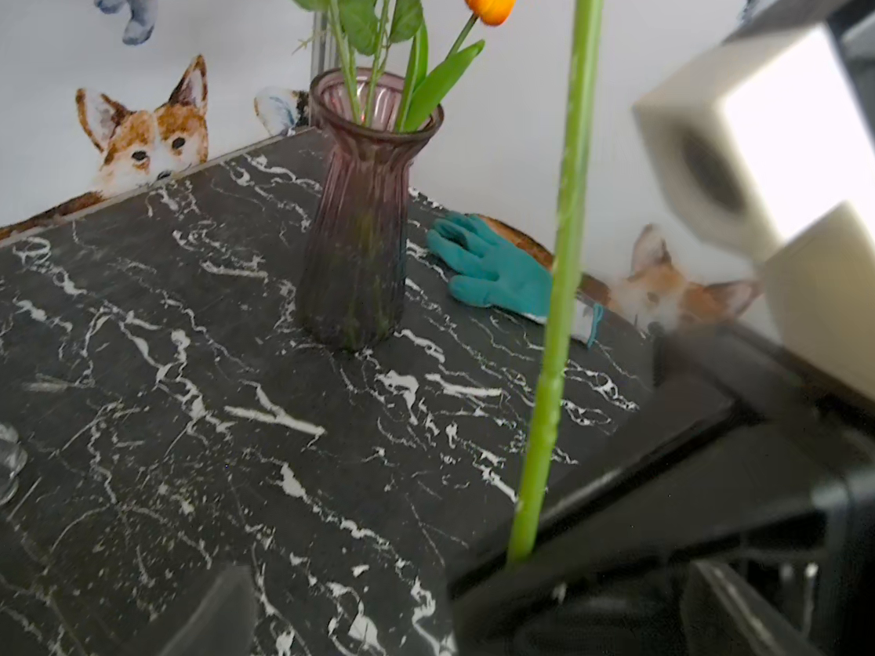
What's the forward offset of the purple vase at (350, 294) from the fingertips along the tool axis, in m? No need to be exact.
=> 0.35 m.
Tell me which way, left or right, the TCP should go for the purple vase.
=> Left.
